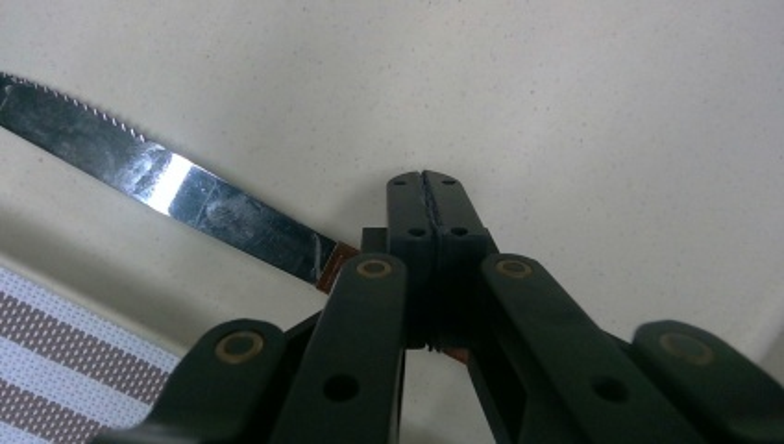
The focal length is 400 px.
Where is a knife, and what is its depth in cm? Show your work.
Position in the image: (74, 132)
Endpoints: (154, 208), (182, 156)
Size in the image = √((182 − 154)² + (208 − 156)²) = 59 px
True size ≈ 1.6 cm
Distance from the camera = focal length × true size ÷ size in the image = 400 × 1.6 ÷ 59 = 10.8 cm
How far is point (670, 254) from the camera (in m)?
0.117
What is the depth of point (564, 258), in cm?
11.5
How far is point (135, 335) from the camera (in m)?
0.113
